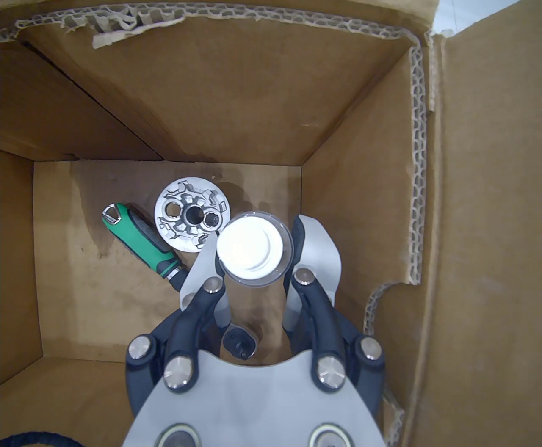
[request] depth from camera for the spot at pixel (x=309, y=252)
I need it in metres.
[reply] Roughly 0.097 m.
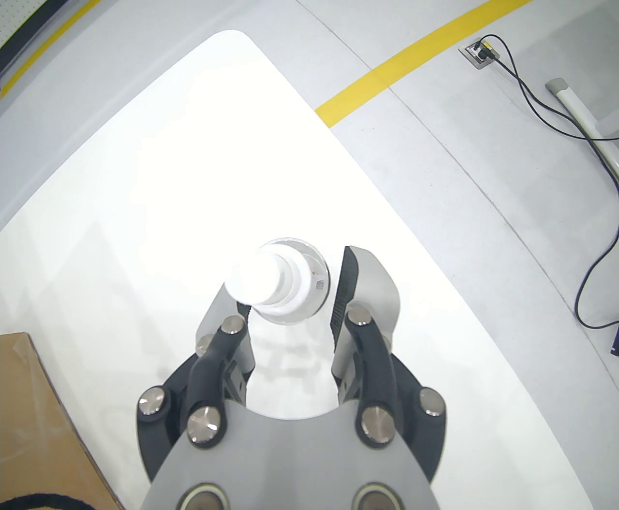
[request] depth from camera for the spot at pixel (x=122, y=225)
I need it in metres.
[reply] Roughly 0.229 m.
